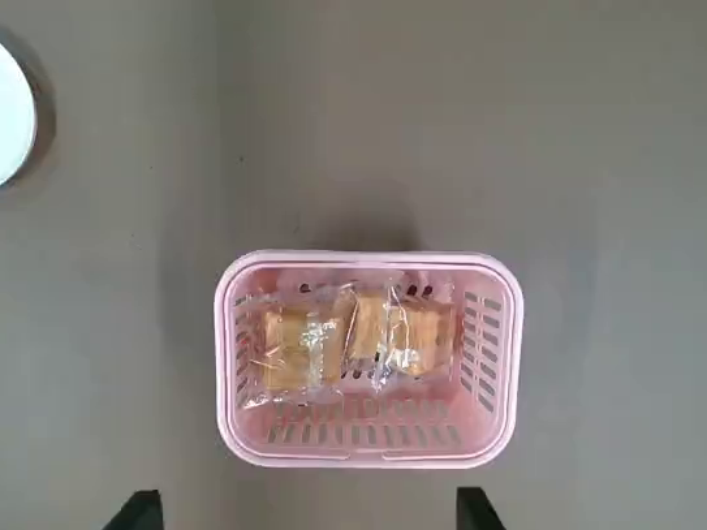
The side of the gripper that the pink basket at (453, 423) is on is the right.
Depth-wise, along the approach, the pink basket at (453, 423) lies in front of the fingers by 31.6 centimetres.
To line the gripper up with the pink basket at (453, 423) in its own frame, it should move 11.4 centimetres right and 8.6 centimetres down.
